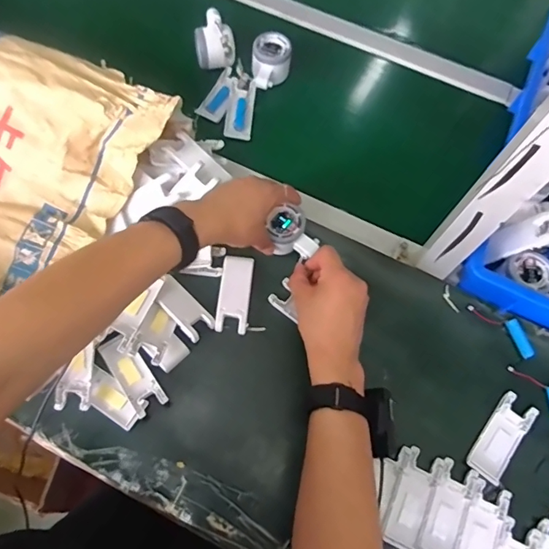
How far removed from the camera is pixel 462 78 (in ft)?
2.796

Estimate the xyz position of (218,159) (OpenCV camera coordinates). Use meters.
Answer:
(-0.080, -0.162, 0.660)

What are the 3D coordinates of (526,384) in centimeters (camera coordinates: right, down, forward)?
(30.8, 13.6, 58.6)

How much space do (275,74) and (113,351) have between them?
0.487 m

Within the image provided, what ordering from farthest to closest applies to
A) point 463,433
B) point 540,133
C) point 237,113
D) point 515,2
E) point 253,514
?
1. point 515,2
2. point 237,113
3. point 463,433
4. point 253,514
5. point 540,133

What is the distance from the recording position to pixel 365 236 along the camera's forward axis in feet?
2.089

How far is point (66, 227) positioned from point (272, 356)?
0.308 metres

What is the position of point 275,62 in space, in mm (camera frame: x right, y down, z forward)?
(0, -329, 736)

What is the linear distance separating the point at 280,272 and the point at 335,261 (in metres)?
0.114

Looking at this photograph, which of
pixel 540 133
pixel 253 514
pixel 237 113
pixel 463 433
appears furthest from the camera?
pixel 237 113

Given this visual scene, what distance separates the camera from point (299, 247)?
0.609m

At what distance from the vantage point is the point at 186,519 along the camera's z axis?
0.495 m

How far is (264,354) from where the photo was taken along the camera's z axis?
1.904ft

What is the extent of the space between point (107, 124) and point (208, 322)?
10.90 inches

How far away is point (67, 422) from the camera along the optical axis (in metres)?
0.527

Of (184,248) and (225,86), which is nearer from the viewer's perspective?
(184,248)

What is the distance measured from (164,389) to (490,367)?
1.338ft

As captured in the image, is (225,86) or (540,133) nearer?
(540,133)

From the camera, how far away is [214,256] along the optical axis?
2.016 feet

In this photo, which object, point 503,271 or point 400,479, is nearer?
point 400,479

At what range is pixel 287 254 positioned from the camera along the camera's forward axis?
0.622 meters

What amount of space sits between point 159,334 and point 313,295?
0.195m

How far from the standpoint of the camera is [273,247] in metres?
0.590
